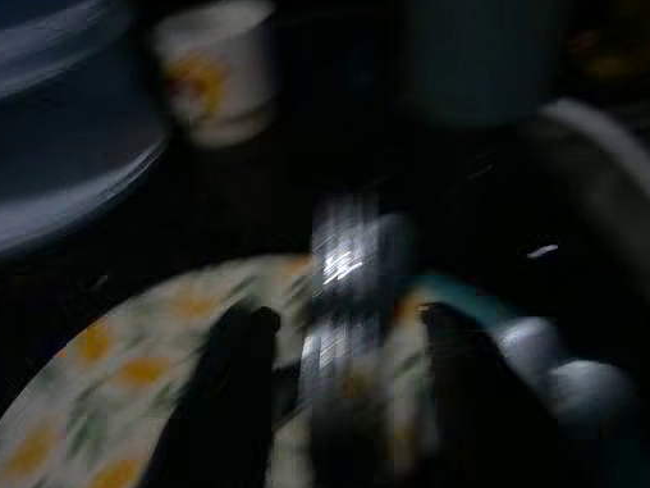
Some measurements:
Prompt: Verify: width of the small cup > 5 inches?
Response: no

Prompt: What distance separates the small cup from the camera?
Response: 14.2 inches

